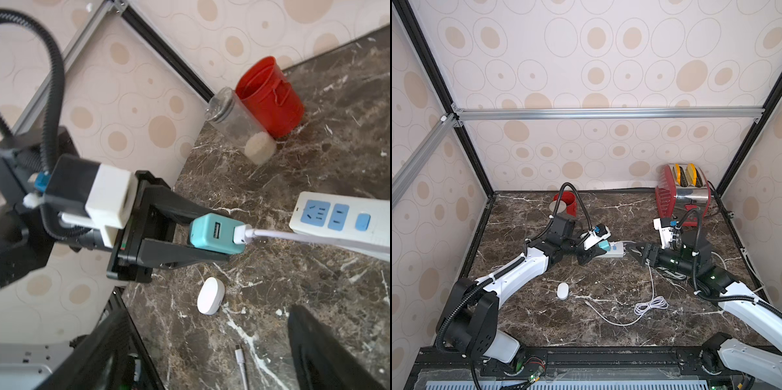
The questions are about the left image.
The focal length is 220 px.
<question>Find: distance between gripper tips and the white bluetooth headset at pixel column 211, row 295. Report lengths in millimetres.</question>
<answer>About 312 millimetres.</answer>
